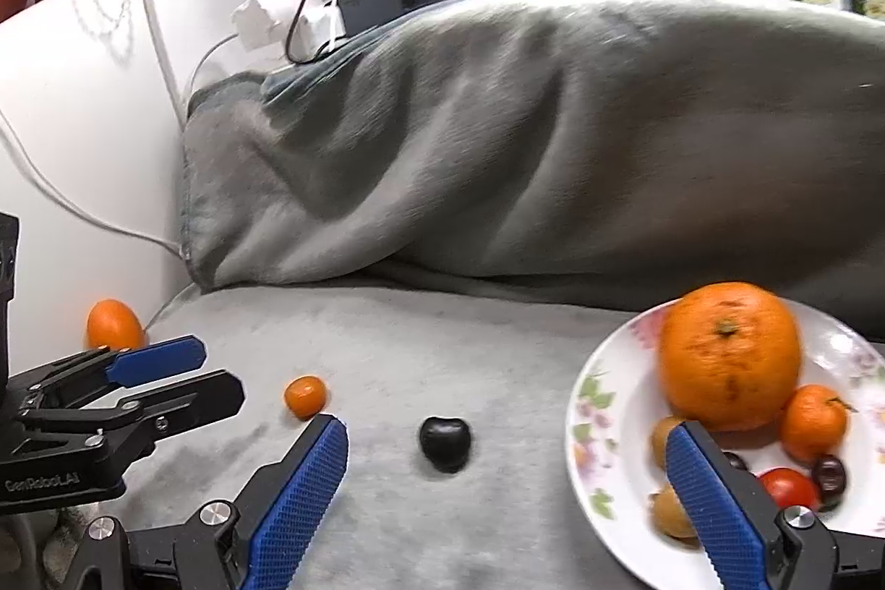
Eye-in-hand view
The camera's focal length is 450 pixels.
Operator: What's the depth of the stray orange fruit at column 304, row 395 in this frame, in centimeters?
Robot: About 25.2 centimeters.
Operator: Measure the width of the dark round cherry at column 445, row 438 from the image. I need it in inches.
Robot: Looks like 1.0 inches.
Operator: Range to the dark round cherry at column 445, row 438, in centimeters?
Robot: That's 21.3 centimeters.
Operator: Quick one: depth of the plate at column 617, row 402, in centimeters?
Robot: I'd estimate 21.1 centimeters.
